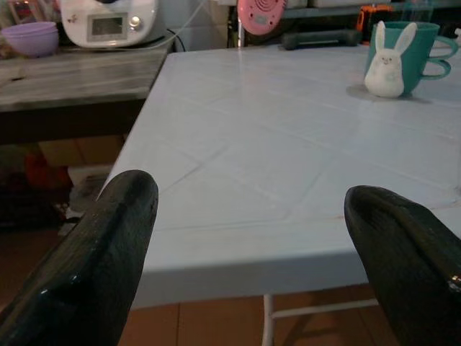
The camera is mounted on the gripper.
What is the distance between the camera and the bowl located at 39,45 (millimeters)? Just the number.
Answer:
830
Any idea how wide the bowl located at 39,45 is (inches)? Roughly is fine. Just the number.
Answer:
2
